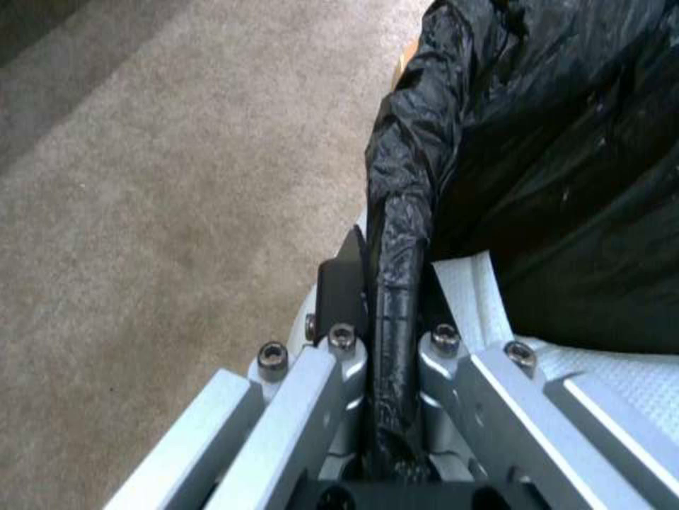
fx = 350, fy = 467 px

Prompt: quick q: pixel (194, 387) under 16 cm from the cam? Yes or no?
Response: no

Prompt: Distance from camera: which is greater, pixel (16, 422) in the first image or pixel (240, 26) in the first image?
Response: pixel (240, 26) in the first image

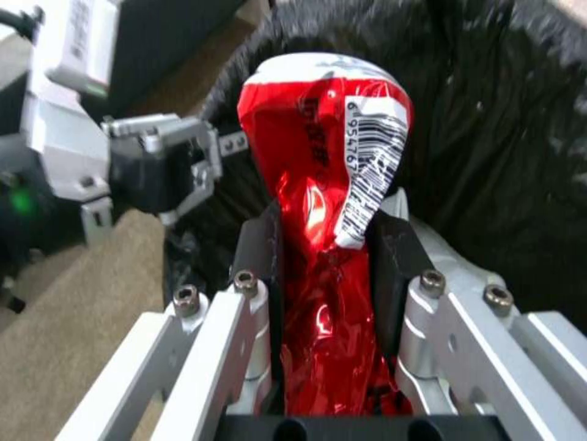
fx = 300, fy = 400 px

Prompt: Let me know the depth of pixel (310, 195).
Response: approximately 11.3 cm

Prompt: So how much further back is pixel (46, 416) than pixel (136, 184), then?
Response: approximately 43.0 cm

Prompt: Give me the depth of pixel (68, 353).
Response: approximately 65.2 cm

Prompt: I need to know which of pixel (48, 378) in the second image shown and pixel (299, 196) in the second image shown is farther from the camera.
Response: pixel (48, 378) in the second image shown

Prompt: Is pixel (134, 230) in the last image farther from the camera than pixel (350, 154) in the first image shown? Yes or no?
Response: yes

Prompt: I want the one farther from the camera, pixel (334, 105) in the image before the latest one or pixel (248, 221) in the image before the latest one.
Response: pixel (334, 105) in the image before the latest one

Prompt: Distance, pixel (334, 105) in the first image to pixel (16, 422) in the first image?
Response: approximately 49.0 cm

